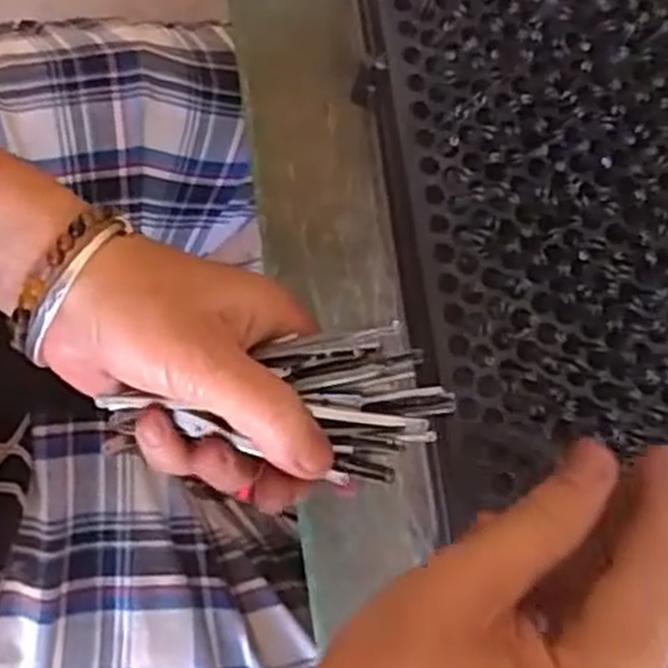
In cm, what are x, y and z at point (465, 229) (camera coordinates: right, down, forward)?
(5.1, -4.3, 33.7)

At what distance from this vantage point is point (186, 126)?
1.490 feet

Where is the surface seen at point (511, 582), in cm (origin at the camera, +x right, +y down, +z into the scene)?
(4.8, 6.5, 25.5)

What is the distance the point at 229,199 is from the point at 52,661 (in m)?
0.246

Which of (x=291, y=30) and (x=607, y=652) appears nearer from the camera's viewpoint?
(x=607, y=652)

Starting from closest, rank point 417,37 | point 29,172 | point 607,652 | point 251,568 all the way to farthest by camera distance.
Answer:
point 607,652 → point 29,172 → point 417,37 → point 251,568

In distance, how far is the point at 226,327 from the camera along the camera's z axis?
0.294 m

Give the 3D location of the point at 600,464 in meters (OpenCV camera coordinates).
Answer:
(0.078, 0.036, 0.269)

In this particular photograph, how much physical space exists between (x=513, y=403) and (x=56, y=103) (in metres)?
0.267

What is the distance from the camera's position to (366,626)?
259 mm

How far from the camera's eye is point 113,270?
281 mm

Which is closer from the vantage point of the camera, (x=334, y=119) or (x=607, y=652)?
(x=607, y=652)

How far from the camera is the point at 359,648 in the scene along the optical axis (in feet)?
0.844

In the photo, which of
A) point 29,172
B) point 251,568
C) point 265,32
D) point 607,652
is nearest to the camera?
point 607,652

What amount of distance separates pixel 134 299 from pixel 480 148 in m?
0.153

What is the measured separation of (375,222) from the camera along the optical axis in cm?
40.0

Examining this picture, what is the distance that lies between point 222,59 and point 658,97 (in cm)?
24.6

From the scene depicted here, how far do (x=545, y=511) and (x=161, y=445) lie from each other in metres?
0.125

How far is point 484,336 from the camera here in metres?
0.337

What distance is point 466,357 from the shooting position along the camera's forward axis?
0.339 metres

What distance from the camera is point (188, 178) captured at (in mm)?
464

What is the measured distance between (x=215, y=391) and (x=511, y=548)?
0.100 m

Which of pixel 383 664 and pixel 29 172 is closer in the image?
pixel 383 664
